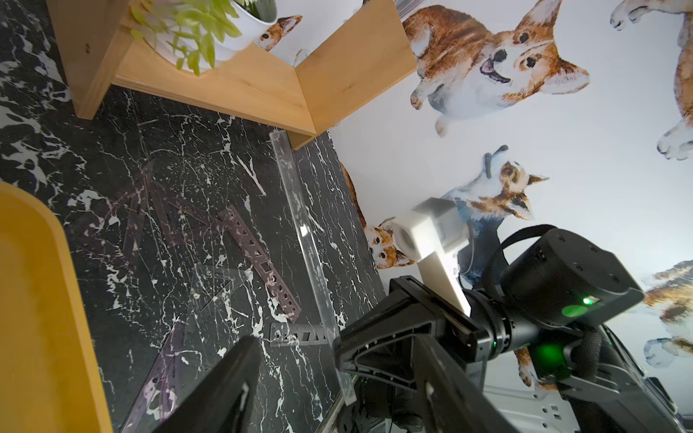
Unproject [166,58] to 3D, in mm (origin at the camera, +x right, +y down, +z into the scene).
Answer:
(-195, -163, 274)

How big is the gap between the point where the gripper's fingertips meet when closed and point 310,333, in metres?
0.373

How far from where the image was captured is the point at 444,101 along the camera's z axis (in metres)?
0.639

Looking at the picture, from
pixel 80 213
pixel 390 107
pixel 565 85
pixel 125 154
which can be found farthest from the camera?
pixel 390 107

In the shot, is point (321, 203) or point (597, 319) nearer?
point (597, 319)

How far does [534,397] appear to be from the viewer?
0.383 m

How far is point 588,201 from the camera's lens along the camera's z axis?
0.526 meters

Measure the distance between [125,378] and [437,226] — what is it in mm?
315

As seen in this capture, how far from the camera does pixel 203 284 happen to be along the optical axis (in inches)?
12.16

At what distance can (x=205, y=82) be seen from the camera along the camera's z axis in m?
0.313

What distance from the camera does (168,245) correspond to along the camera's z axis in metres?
0.291

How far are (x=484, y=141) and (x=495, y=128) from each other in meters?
0.035

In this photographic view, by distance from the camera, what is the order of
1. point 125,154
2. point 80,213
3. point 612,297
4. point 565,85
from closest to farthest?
point 612,297
point 80,213
point 125,154
point 565,85

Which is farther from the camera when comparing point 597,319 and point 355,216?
point 355,216

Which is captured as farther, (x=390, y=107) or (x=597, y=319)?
(x=390, y=107)

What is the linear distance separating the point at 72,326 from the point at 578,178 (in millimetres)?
815

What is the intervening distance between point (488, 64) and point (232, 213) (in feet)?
2.173

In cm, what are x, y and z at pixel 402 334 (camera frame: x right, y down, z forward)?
(5.6, 10.0, 21.1)

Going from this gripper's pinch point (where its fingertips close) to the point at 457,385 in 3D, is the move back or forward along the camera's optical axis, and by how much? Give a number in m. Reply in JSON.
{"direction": "back", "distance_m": 0.027}

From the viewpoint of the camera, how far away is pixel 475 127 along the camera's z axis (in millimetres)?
612

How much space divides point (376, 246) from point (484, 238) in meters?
0.294

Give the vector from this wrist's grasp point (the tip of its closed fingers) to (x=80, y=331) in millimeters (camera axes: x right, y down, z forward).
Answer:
(-182, 29, 76)

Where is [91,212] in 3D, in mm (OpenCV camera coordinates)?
(-249, 1, 244)

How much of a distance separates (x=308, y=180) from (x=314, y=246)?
154 mm

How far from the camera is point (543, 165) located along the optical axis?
21.87 inches

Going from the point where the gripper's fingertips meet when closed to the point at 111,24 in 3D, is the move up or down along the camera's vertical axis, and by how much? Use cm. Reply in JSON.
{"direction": "up", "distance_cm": 19.3}

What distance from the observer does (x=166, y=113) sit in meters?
0.341
